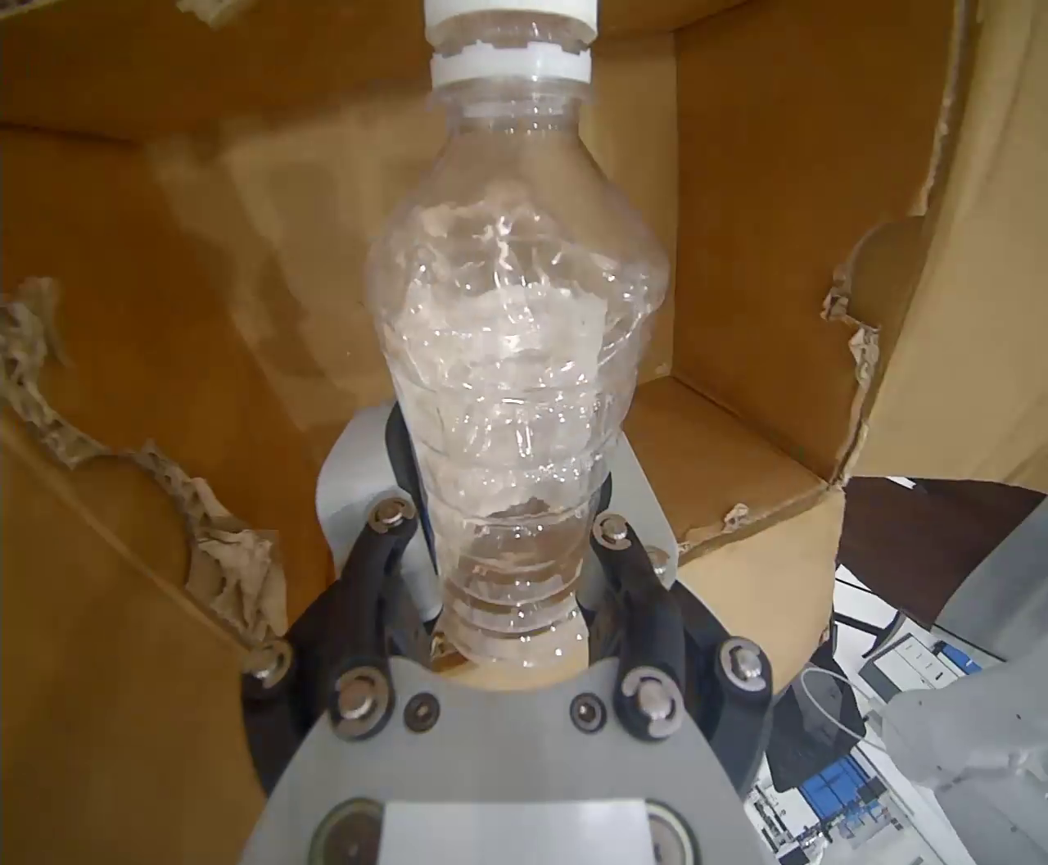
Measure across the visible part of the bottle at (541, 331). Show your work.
Physical size ≈ 5.8 cm
Endpoints: (369, 293), (641, 354)
Size in pixels = √((641 - 369)² + (354 - 293)²) = 279 px
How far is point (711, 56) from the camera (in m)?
0.190
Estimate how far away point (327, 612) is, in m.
0.077
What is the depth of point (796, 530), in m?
0.212
